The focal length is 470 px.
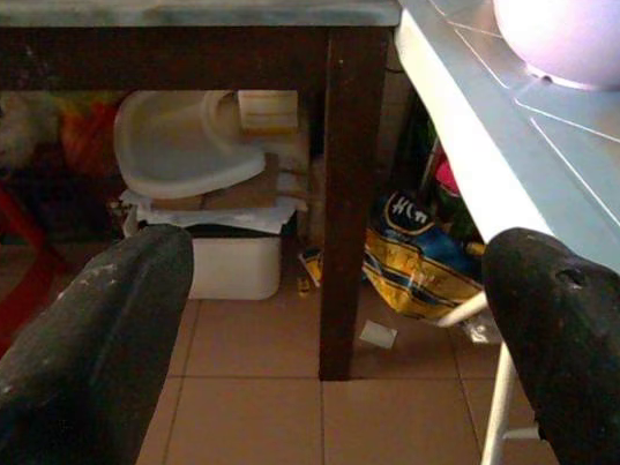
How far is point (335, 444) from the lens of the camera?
2.698 feet

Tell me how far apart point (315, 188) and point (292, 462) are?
0.509 meters

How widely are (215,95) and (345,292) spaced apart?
2.047 feet

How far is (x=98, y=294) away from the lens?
69 mm

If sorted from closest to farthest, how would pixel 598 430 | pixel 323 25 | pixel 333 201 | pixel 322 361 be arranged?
1. pixel 598 430
2. pixel 323 25
3. pixel 333 201
4. pixel 322 361

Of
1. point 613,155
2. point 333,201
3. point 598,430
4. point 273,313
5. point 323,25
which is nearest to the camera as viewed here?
point 598,430

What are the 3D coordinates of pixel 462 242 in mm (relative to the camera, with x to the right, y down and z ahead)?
(281, 19, 864)

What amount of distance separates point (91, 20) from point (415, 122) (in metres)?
0.803

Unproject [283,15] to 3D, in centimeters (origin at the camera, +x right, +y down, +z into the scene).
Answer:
(-2.5, -20.2, 43.1)

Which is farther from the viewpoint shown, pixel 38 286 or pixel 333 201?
pixel 38 286

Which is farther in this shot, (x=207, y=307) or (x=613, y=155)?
(x=207, y=307)

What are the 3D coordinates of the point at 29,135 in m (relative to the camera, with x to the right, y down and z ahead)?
(-0.625, -0.216, 1.035)

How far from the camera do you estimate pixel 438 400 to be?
2.884 ft

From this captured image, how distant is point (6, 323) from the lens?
34.58 inches

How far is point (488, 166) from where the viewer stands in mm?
251

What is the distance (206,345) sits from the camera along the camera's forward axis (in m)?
0.959

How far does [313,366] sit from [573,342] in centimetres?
89.3

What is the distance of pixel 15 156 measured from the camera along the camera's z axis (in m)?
1.020

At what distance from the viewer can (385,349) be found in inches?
37.63

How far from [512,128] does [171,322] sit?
0.229 metres

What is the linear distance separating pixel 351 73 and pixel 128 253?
43.5 centimetres

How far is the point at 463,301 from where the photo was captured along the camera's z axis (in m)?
0.814

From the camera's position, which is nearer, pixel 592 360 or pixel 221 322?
pixel 592 360
